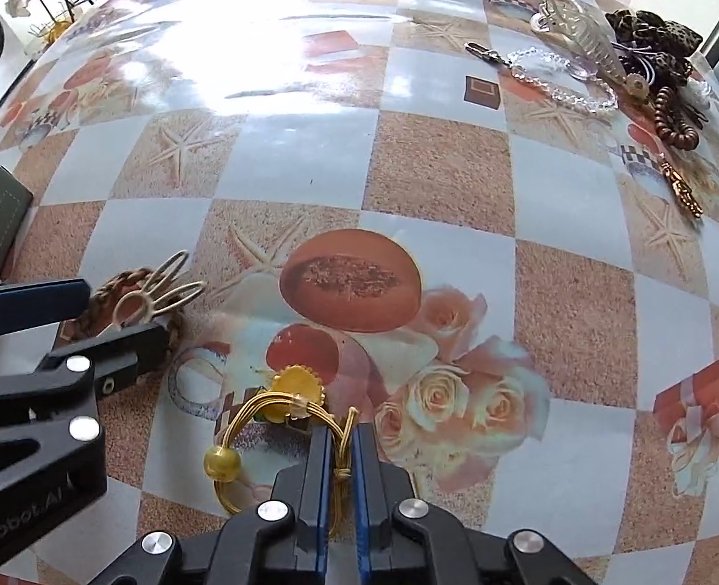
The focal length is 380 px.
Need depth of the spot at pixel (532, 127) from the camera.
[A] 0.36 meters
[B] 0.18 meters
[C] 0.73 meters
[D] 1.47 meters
B
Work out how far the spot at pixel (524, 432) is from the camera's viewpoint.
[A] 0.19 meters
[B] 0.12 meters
B
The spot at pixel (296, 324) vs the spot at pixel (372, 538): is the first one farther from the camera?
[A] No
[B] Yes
B
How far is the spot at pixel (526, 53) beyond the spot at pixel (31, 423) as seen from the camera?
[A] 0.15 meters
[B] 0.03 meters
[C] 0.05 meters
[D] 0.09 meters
A
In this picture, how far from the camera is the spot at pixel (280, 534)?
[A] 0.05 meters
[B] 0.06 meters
B
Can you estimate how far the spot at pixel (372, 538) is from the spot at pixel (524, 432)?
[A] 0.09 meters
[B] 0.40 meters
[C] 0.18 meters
A
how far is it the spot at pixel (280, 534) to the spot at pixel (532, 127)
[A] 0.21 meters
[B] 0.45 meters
A
